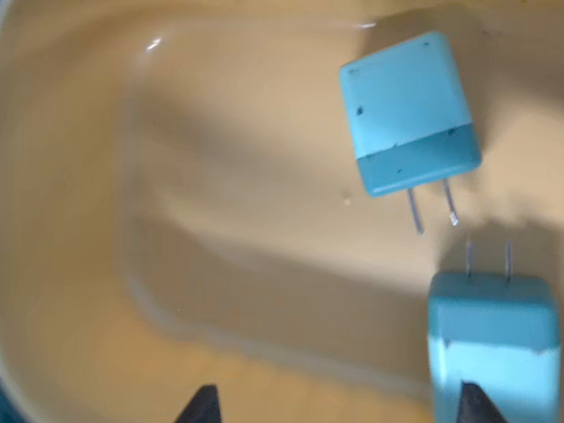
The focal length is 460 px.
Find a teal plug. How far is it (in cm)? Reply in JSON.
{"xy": [495, 332], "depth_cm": 14.8}
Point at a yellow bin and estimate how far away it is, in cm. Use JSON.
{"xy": [188, 247], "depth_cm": 21.4}
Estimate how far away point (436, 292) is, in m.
0.16
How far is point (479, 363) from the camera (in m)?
0.15
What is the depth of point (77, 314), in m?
0.19
